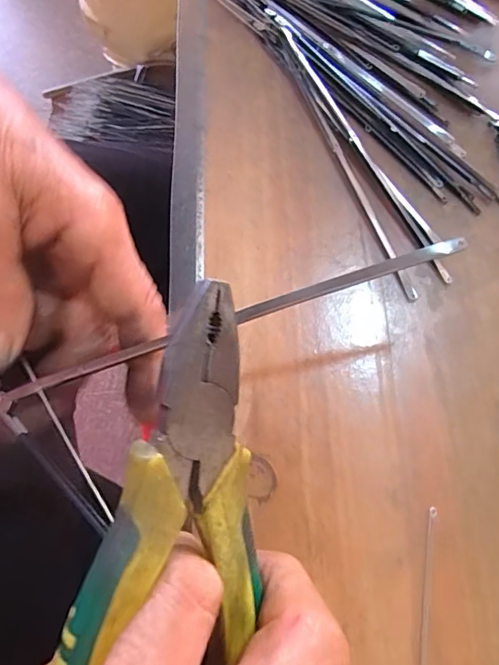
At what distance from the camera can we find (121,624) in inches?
4.97

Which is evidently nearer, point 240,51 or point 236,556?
point 236,556

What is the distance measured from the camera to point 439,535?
201 millimetres

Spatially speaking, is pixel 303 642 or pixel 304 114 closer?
pixel 303 642

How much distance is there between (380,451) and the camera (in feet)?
0.691

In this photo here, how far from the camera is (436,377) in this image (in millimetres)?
218

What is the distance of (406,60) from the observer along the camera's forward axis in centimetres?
25.5

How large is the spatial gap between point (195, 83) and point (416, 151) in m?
0.138

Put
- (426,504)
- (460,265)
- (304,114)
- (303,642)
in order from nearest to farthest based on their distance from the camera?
1. (303,642)
2. (426,504)
3. (460,265)
4. (304,114)

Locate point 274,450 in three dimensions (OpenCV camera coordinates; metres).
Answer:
(0.012, 0.048, 0.216)

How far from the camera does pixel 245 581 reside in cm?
14.2

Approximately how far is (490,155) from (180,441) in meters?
0.226

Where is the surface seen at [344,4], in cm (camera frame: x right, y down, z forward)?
(6.0, -20.7, 26.6)

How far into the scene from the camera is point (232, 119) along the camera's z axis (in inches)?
10.39

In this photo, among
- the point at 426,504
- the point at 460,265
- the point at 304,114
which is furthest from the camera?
the point at 304,114

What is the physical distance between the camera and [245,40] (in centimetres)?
27.8

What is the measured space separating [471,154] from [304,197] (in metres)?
0.098

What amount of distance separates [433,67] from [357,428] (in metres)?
0.211

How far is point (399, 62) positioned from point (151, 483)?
0.856 ft

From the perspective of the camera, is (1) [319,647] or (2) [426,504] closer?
(1) [319,647]

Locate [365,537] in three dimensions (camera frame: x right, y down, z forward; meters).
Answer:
(0.048, 0.081, 0.206)

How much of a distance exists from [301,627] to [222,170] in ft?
0.676

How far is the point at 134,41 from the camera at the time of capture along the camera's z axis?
85.2 centimetres
